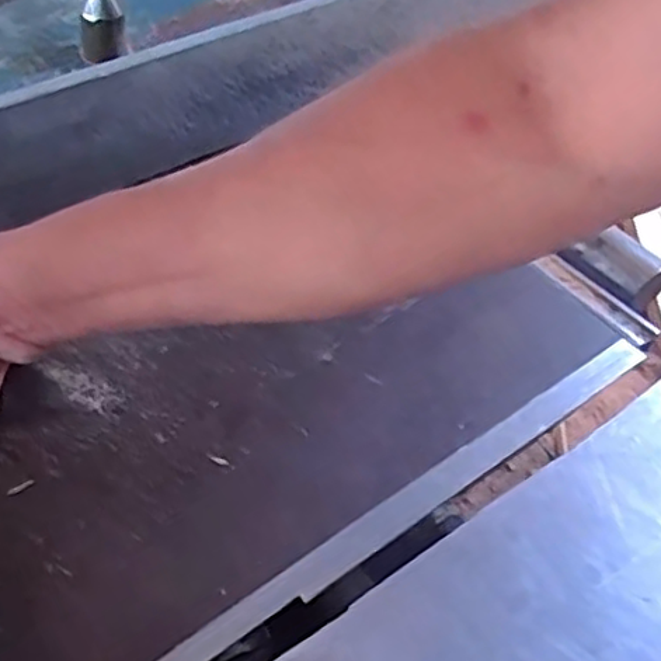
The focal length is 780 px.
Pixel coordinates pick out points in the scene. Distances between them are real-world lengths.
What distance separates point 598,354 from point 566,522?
0.114 metres

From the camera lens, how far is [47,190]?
47.4 centimetres

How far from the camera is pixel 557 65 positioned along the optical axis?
0.285 meters

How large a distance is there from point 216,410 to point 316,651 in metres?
0.128

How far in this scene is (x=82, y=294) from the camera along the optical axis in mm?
333

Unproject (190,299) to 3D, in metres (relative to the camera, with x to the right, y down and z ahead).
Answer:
(-0.061, -0.013, 0.332)

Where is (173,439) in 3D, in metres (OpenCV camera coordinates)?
(-0.081, 0.056, 0.398)

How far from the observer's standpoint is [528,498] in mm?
406

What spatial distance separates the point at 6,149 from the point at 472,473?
31.3 centimetres

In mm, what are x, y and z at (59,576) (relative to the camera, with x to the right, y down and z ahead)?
(-122, 110, 346)

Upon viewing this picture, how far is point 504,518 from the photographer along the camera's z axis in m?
0.396

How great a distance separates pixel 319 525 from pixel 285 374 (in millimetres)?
89

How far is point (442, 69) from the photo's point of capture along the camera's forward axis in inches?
11.95

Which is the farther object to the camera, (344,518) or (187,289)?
(344,518)

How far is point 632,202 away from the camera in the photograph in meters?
0.298

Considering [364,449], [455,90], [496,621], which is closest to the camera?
[455,90]

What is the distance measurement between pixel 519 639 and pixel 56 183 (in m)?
0.358

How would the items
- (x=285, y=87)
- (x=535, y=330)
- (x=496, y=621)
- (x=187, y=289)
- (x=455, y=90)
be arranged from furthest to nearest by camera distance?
(x=285, y=87) → (x=535, y=330) → (x=496, y=621) → (x=187, y=289) → (x=455, y=90)

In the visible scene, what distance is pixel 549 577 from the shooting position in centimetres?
38.2

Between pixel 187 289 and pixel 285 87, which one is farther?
pixel 285 87

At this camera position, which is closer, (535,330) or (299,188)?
(299,188)

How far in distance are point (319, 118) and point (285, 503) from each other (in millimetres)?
183

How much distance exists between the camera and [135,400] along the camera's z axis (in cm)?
41.0
